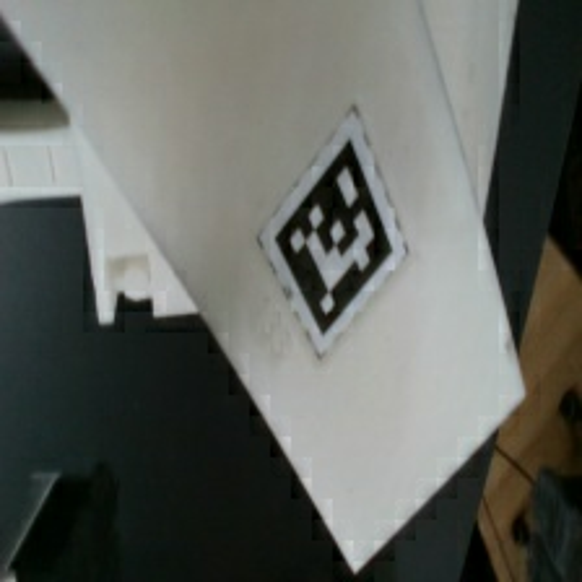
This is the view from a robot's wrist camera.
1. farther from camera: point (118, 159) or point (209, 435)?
point (209, 435)
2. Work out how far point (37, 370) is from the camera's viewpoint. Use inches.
10.7
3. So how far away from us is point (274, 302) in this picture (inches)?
3.6
